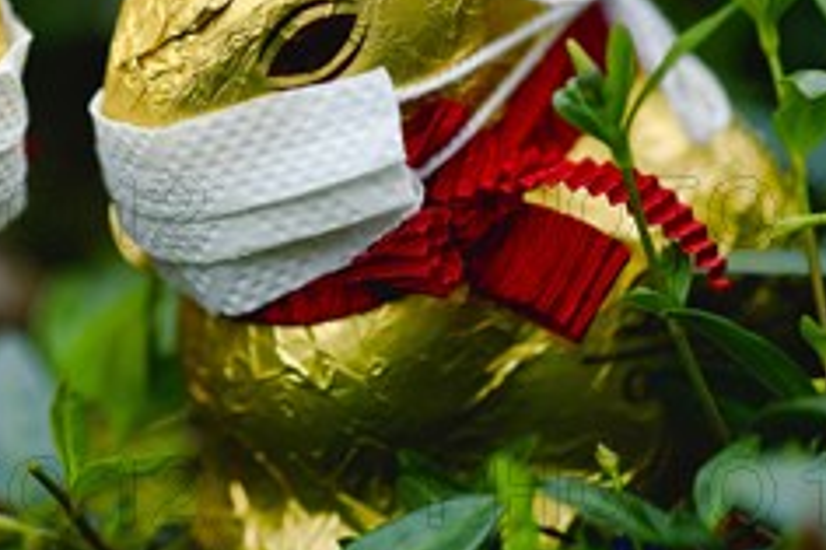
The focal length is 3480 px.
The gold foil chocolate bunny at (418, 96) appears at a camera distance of 371 mm.
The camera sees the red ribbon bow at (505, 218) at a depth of 374 mm.
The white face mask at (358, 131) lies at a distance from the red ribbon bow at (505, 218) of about 22 mm.
